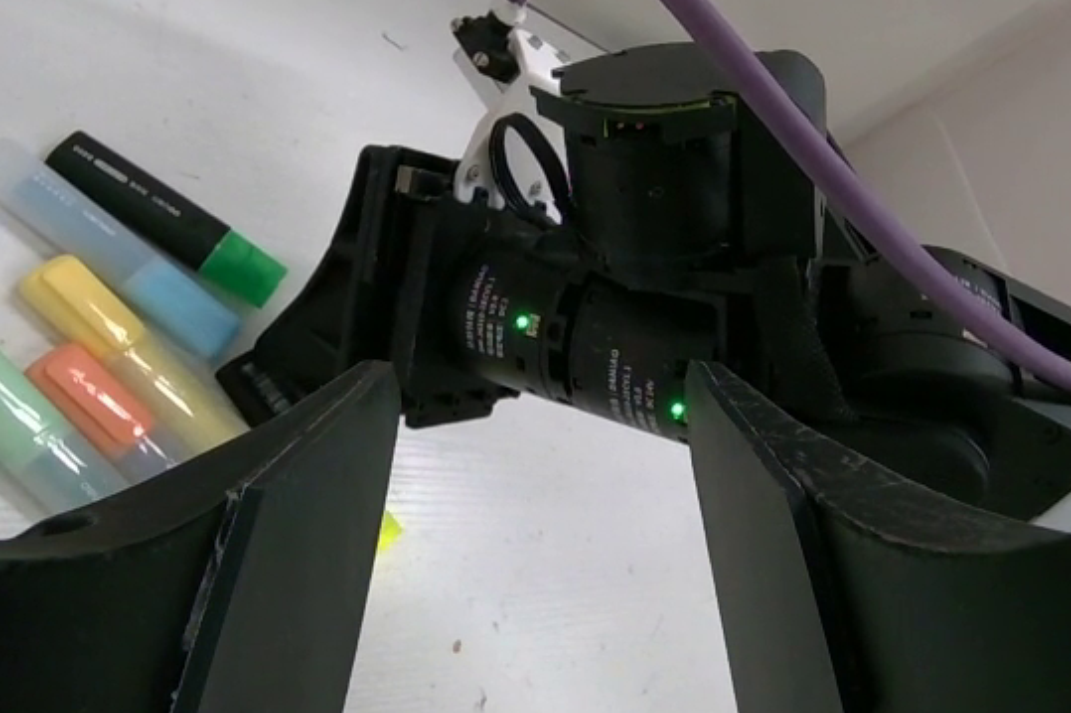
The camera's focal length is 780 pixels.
| the green cap at (x=239, y=269) physical width (inches) | 1.2 |
| the green cap at (x=239, y=269) depth (from camera) (inches) | 13.6 |
| dist the green cap at (x=239, y=269) to the orange marker at (x=80, y=388) (inches) | 3.4 |
| the orange marker at (x=80, y=388) range from camera (inches) | 11.0 |
